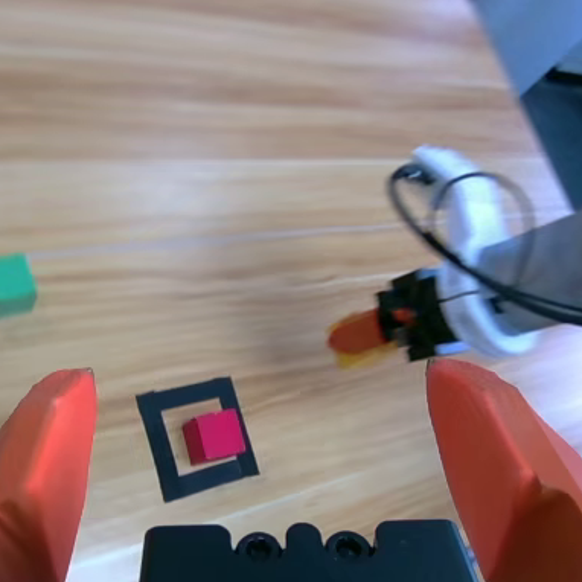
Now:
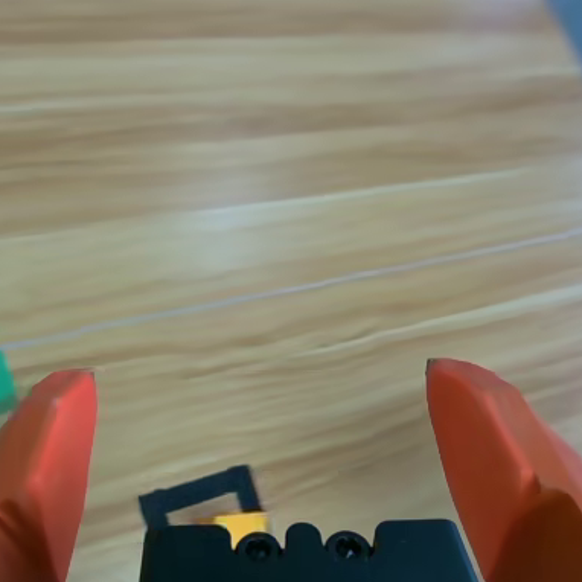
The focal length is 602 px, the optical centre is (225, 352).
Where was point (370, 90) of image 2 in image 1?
[337, 78]
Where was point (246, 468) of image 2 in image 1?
[228, 379]
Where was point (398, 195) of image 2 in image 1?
[358, 168]
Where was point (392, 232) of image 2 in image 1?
[353, 198]
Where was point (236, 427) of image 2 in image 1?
[221, 345]
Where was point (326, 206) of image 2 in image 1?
[299, 170]
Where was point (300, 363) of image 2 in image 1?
[275, 297]
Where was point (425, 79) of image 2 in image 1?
[383, 75]
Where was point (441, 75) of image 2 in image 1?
[395, 73]
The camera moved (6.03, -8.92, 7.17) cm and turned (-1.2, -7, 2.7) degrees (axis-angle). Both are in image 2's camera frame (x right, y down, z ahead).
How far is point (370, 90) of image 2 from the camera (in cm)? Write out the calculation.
In image 1: (337, 78)
Lens distortion: small
With the camera's turn undone = (337, 78) rotated by (1.2, 7, -2.7) degrees = (403, 47)
Parallax in y = 47 - 90 = -43 px
Pixels from centre = 47 - 352 = -305 px
Depth = (focal length · move down - pixels from centre · move ahead) / parallax = (602 · (-8.92) - (-305) · 7.17) / (-43) = (-5369.84 - (-2186.85)) / (-43) = -3182.99 / (-43) = 74.0 cm
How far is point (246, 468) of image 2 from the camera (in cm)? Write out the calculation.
In image 1: (228, 379)
Lens distortion: small
With the camera's turn undone = (228, 379) rotated by (1.2, 7, -2.7) degrees = (303, 365)
Parallax in y = 365 - 468 = -103 px
Pixels from centre = 365 - 352 = 13 px
Depth = (focal length · move down - pixels from centre · move ahead) / parallax = (602 · (-8.92) - 13 · 7.17) / (-103) = (-5369.84 - 93.21) / (-103) = -5463.05 / (-103) = 53.0 cm
